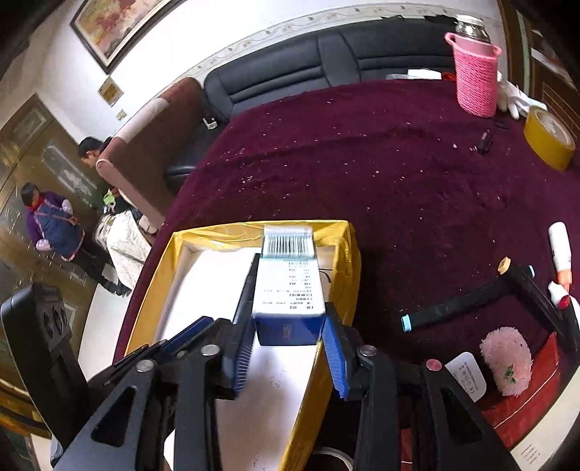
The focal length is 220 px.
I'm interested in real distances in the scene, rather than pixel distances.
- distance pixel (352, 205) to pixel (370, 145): 11.0 cm
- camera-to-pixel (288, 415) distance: 14.2 cm
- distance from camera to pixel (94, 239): 177.5 cm
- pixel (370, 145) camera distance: 26.8 cm
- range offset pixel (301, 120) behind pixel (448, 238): 20.2 cm
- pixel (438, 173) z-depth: 20.6 cm
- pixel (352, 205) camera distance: 23.3 cm
